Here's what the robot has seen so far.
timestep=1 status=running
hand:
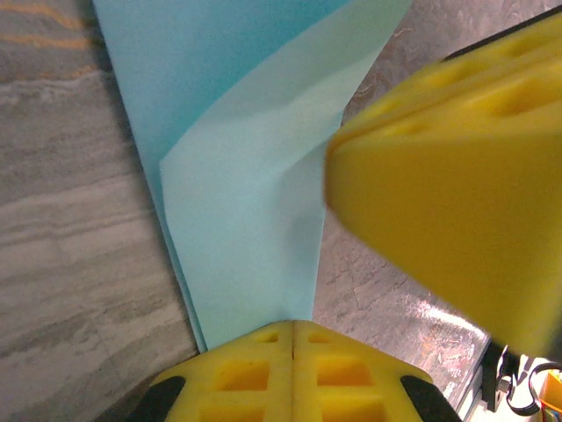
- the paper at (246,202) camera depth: 7.6 cm
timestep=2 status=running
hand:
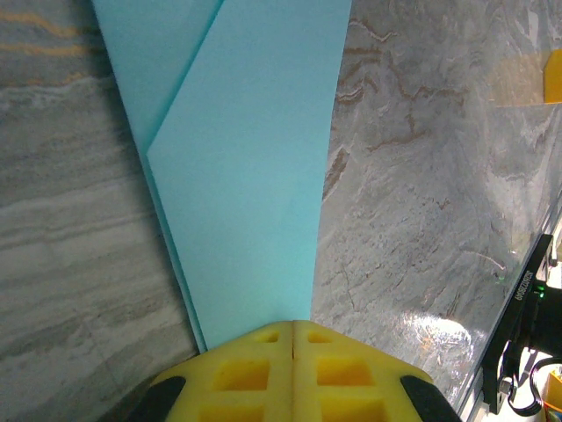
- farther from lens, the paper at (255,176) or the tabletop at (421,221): The tabletop
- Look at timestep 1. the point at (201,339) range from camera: 7.5 cm
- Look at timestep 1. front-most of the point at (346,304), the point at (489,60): The point at (489,60)
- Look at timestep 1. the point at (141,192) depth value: 6.1 cm
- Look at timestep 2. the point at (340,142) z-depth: 10.2 cm
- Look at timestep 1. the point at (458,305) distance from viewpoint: 5.3 cm
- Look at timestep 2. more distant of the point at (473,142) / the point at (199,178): The point at (473,142)
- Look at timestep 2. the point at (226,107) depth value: 7.0 cm
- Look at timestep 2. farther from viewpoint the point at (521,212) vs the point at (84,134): The point at (521,212)
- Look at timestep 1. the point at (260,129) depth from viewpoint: 7.5 cm
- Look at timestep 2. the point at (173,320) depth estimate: 7.1 cm
